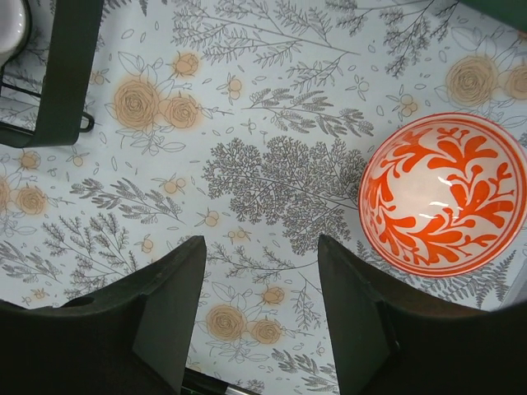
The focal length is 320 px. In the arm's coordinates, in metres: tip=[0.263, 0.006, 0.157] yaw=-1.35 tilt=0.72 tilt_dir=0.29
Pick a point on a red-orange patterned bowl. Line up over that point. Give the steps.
Red-orange patterned bowl: at (443, 193)
Going straight down, the gripper lands at: (272, 198)
Error right in the image ≈ 0.138 m
Error up in the image ≈ 0.008 m
Image right, in the arm's axes = (cos(yaw), sin(yaw)) = (cos(-1.35), sin(-1.35)) = (0.219, -0.976)
Image up, in the arm's axes = (-sin(yaw), cos(yaw)) = (0.976, 0.219)
Move = error right · image right + error up · image up = 0.138 · (0.219, -0.976) + 0.008 · (0.976, 0.219) = (0.038, -0.133) m
New position = tip + move = (0.263, 0.006) + (0.038, -0.133) = (0.301, -0.127) m
Length of the move = √(0.038² + (-0.133)²) = 0.138 m
Lined up already (within 0.02 m)? 0.138 ≥ 0.02, so no
